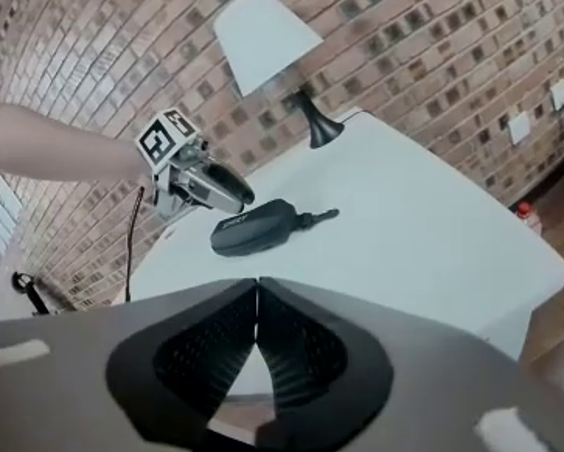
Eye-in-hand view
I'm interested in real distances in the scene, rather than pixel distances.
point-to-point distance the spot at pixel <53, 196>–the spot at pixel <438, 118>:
166 centimeters
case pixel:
<258, 229>
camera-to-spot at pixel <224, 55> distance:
51 centimeters
